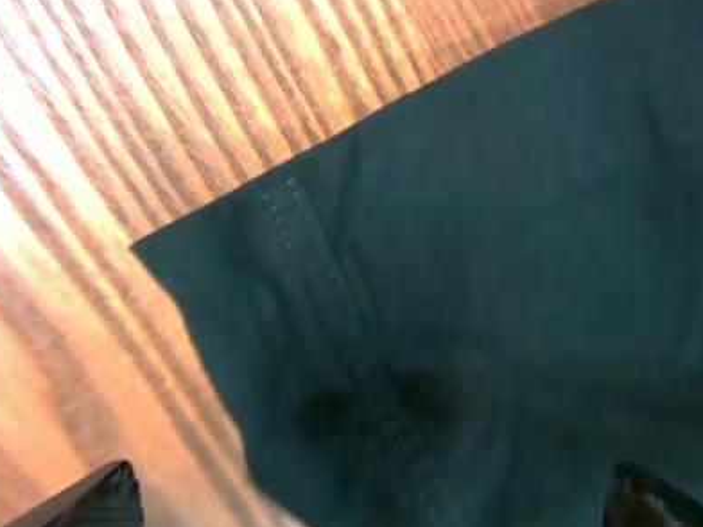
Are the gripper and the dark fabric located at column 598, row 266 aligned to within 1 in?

No.

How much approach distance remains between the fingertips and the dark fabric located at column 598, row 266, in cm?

9 cm.

